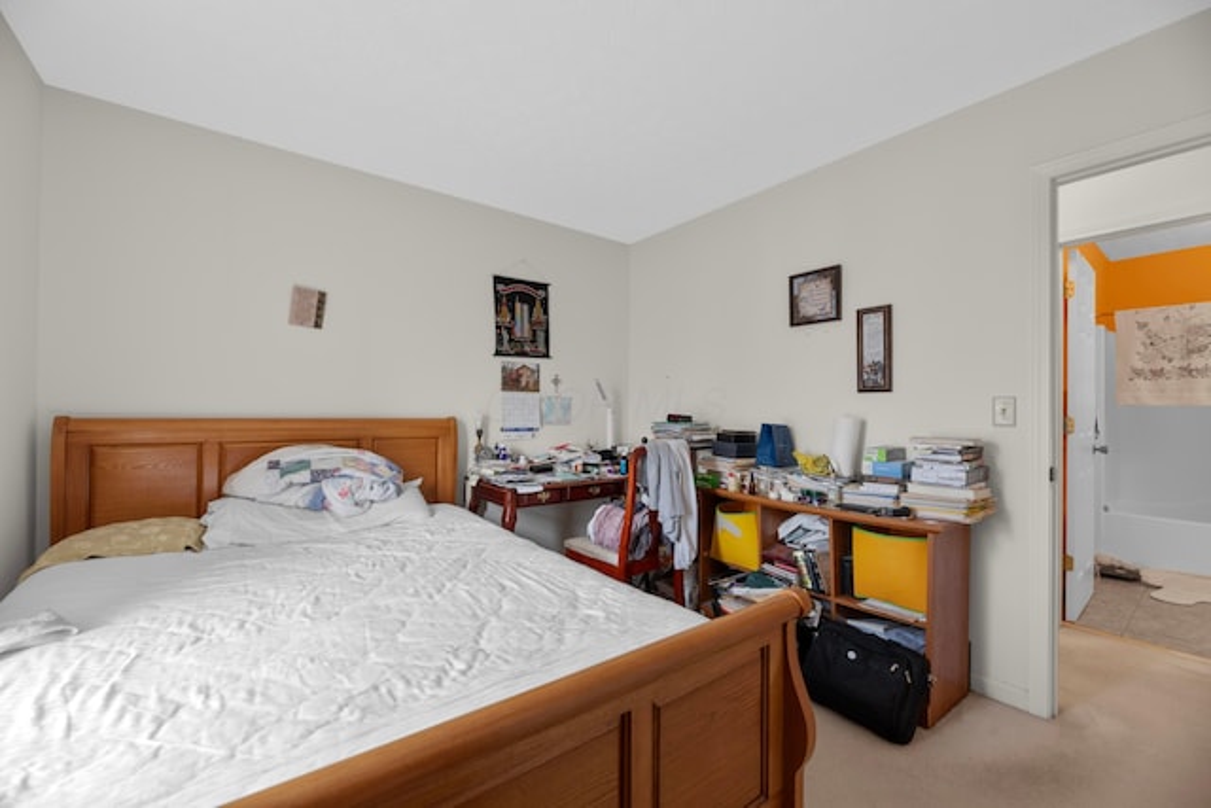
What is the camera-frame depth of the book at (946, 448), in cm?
208.4
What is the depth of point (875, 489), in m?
2.178
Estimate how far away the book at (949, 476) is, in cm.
203.3
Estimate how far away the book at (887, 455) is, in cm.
237.1
